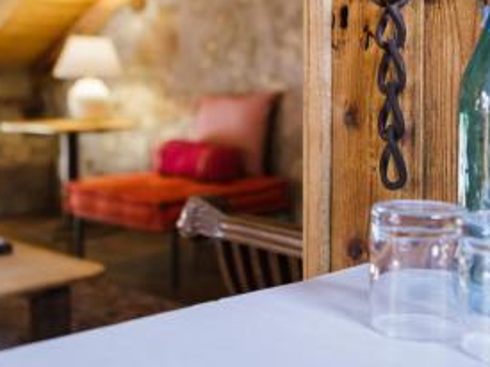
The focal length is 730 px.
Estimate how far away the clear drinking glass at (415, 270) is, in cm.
59.6
